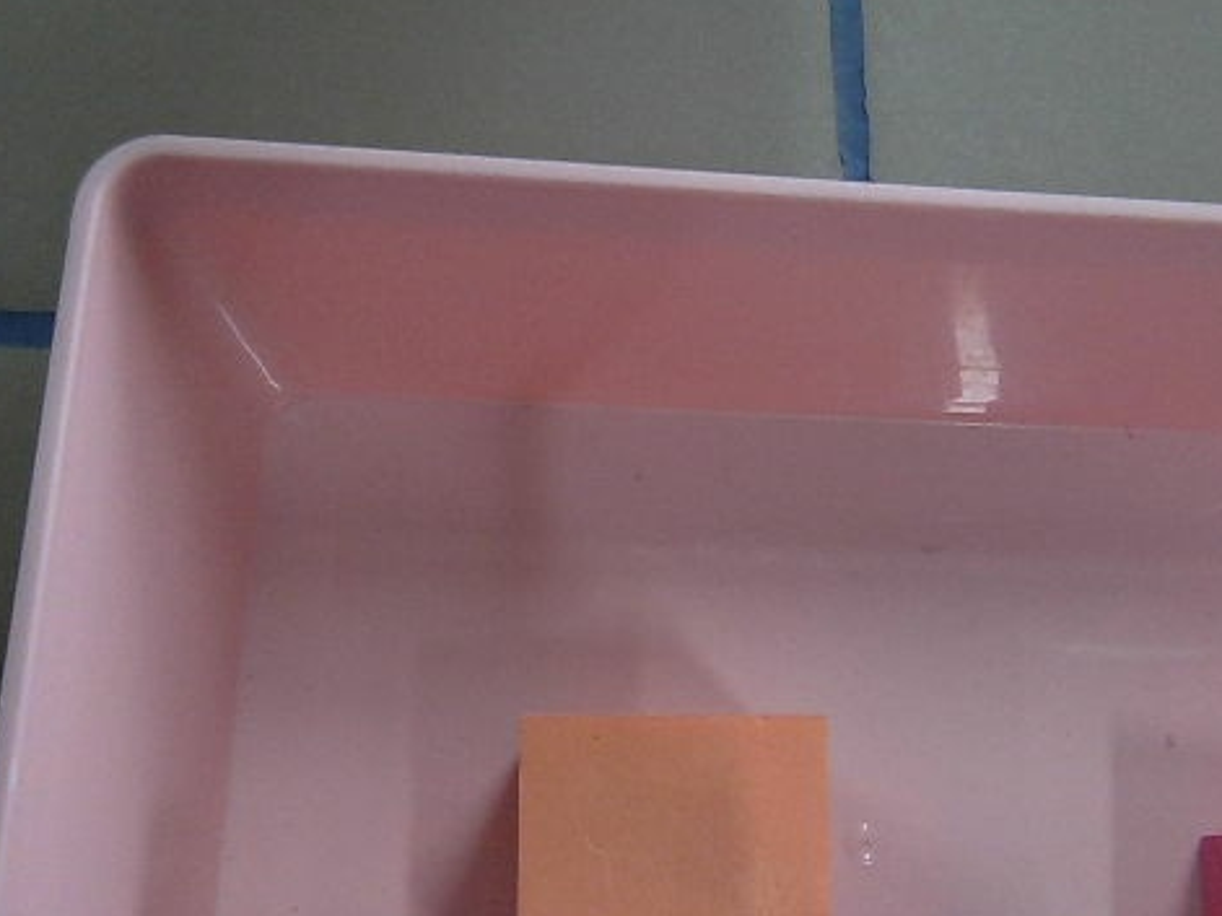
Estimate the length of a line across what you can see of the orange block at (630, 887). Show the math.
Real size ≈ 5.9 cm
Opposite edges: (520, 887), (828, 887)
Size in pixels = 828 - 520 = 308 px
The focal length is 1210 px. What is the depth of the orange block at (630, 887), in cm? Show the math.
Depth = focal length · real size / size in pixels = 1210 · 5.9 / 308 = 23.2 cm
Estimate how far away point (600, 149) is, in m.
0.343
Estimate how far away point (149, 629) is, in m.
0.240
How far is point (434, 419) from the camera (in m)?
0.314
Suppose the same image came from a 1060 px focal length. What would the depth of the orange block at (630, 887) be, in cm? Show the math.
Depth = focal length · real size / size in pixels = 1060 · 5.9 / 308 = 20.3 cm
